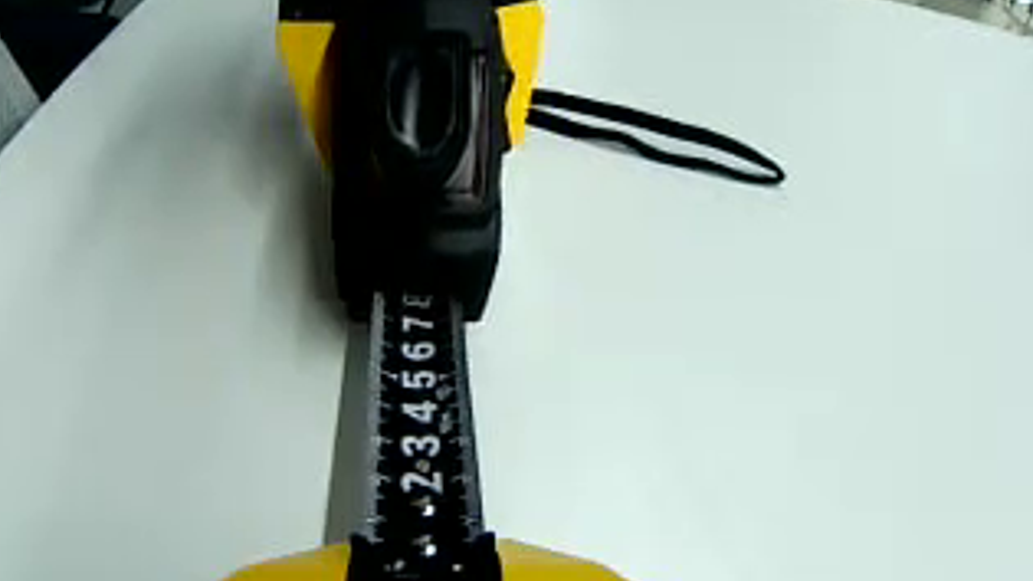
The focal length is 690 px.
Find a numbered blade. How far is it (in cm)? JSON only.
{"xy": [424, 490], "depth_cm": 13.0}
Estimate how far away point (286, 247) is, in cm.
22.5
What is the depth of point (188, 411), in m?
0.17
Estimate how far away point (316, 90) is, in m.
0.21
